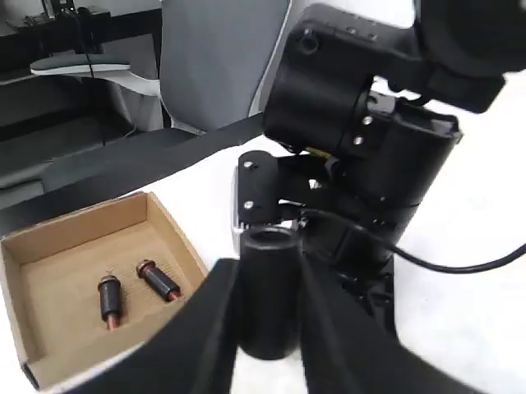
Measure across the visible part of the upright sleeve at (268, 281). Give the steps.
True span ≈ 3.5 cm
Opposite edges: (268, 226), (268, 359)
Span in the image = 359 - 226 = 133 px
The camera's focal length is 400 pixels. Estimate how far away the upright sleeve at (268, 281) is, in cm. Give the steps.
Distance = focal length × true span / span in the image = 400 × 3.5 / 133 = 10.5 cm
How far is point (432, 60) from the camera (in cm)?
20.9
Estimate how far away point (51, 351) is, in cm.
34.0
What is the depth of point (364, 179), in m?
0.239
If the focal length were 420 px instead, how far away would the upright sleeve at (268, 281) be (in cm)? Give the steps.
Distance = focal length × true span / span in the image = 420 × 3.5 / 133 = 11.1 cm
